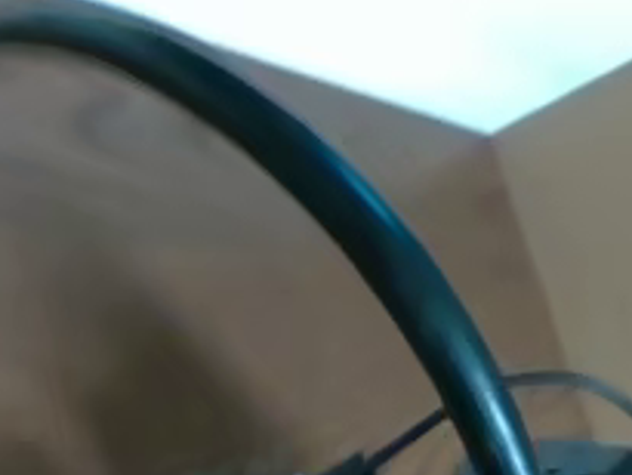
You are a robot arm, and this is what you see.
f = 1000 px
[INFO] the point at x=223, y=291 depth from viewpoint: 0.668 meters
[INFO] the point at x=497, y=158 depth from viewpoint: 1.083 meters
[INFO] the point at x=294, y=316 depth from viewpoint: 0.712 meters
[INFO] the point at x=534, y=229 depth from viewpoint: 1.051 meters
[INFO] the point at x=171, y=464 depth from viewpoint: 0.581 meters
